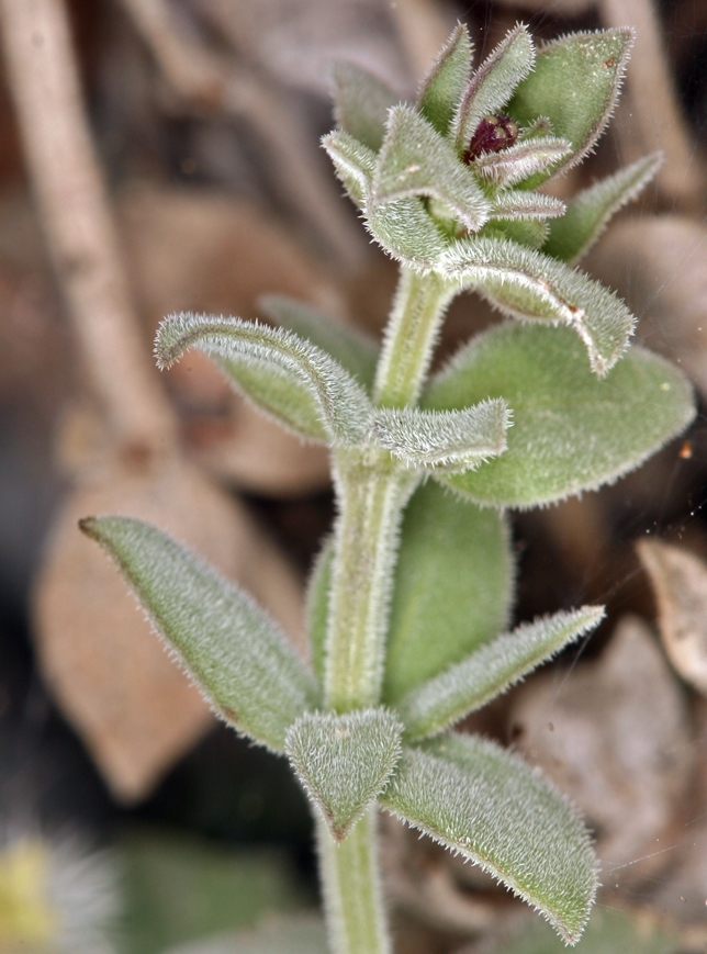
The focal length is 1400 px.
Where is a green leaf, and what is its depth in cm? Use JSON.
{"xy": [561, 413], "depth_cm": 7.1}
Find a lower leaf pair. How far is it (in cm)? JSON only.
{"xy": [376, 737], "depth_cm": 6.8}
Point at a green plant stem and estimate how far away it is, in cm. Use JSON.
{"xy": [368, 597], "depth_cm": 7.2}
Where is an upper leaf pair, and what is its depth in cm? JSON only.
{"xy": [334, 388], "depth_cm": 6.6}
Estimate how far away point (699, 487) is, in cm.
7.5
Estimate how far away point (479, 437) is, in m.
0.06
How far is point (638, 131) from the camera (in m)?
0.07
